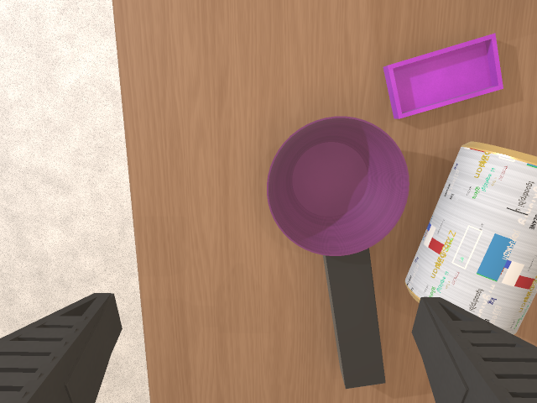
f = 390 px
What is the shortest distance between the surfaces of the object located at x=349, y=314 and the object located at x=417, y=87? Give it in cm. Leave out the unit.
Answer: 8.9
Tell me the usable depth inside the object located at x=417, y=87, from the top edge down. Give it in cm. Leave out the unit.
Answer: 0.8
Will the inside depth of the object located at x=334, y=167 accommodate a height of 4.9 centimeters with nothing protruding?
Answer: No
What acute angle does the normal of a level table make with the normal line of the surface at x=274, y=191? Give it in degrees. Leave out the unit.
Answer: 64
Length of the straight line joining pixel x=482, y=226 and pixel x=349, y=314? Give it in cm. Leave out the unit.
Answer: 11.1
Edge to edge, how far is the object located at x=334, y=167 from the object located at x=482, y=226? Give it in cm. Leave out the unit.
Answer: 2.3
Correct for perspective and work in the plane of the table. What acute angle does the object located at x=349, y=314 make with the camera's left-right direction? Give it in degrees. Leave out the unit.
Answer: 80
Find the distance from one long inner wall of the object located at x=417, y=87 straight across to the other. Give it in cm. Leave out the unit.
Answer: 3.1
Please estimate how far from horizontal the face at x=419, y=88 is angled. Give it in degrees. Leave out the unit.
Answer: 0
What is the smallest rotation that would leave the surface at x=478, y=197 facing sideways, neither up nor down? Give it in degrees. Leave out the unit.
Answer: 35
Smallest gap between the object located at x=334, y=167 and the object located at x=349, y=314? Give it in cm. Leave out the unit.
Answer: 0.5
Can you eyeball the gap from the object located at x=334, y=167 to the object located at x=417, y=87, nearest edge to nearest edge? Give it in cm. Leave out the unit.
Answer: 2.6
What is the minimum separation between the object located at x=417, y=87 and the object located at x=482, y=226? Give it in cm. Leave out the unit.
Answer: 2.9
